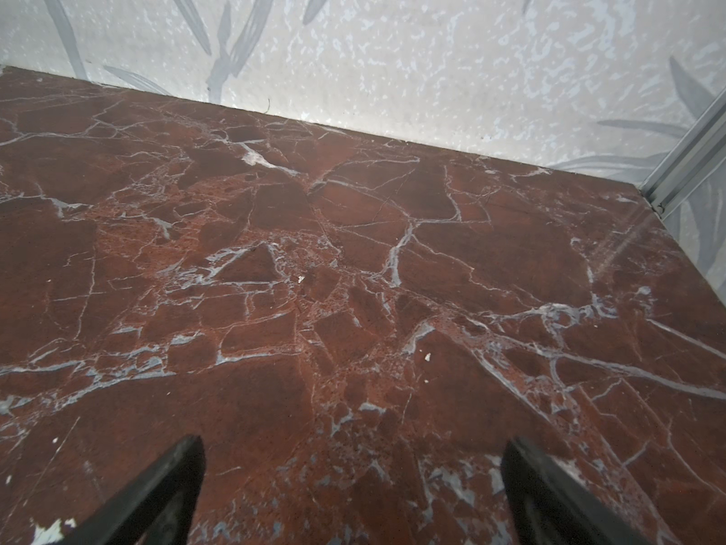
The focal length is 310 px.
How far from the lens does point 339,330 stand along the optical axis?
20.2 cm

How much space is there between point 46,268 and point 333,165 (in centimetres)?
25.0

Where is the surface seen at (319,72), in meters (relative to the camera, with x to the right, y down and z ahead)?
(-0.056, -0.238, 0.390)

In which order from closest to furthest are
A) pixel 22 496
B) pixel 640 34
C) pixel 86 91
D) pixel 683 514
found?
pixel 22 496 → pixel 683 514 → pixel 640 34 → pixel 86 91

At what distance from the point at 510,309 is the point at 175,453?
0.223m

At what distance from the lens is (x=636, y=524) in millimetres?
156

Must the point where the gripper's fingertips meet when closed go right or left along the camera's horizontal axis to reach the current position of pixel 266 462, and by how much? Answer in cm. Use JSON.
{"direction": "left", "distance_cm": 4.5}

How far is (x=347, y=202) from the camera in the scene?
11.52 inches

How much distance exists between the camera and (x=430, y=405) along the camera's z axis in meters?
0.179

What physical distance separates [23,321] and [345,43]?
38.9 centimetres

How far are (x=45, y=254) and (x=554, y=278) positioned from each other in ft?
1.285

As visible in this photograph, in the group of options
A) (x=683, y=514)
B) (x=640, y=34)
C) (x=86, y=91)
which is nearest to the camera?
(x=683, y=514)

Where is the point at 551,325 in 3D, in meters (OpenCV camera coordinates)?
(0.137, 0.036, 0.230)

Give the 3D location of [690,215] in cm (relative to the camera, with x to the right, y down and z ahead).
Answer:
(39.8, -6.5, 39.1)

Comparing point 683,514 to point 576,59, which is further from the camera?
point 576,59

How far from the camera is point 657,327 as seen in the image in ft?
0.793

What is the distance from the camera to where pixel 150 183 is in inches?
10.74

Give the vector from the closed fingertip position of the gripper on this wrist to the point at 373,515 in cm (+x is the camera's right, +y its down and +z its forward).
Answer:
(0.8, 5.4, 4.7)

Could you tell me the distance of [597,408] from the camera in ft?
0.632

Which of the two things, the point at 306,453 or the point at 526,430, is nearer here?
the point at 306,453

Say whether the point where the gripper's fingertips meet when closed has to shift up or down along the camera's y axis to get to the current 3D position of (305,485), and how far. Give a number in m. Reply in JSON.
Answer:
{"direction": "down", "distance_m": 0.044}

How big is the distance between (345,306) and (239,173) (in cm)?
18.1

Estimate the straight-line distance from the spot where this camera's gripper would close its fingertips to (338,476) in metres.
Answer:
0.070

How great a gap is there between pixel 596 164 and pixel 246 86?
18.79 inches

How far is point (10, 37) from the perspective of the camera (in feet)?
1.341

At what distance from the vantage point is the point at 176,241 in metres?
0.233

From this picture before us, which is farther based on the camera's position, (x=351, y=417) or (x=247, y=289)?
(x=247, y=289)
